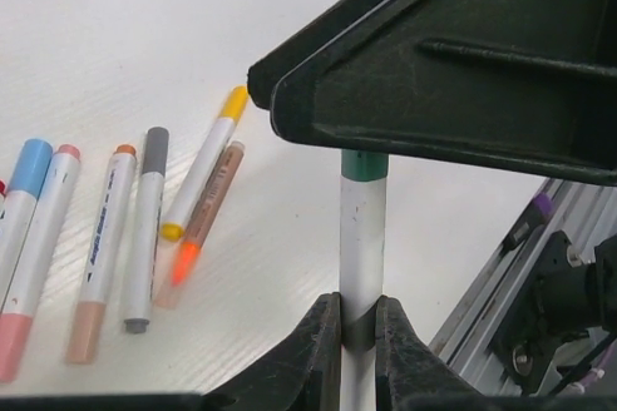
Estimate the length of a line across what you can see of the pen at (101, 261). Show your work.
Actual size ≈ 12.1 cm
Opposite edges: (79, 362), (127, 145)
Size in the image = √((127 − 79)² + (362 − 145)²) = 222 px
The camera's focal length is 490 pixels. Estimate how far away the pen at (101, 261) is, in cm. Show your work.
Distance from the camera = focal length × actual size ÷ size in the image = 490 × 12.1 ÷ 222 = 26.7 cm
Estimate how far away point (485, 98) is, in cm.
11.0
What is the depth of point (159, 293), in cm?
27.6
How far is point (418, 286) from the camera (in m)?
0.411
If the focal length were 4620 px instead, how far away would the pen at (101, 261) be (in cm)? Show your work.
Distance from the camera = focal length × actual size ÷ size in the image = 4620 × 12.1 ÷ 222 = 251.8 cm
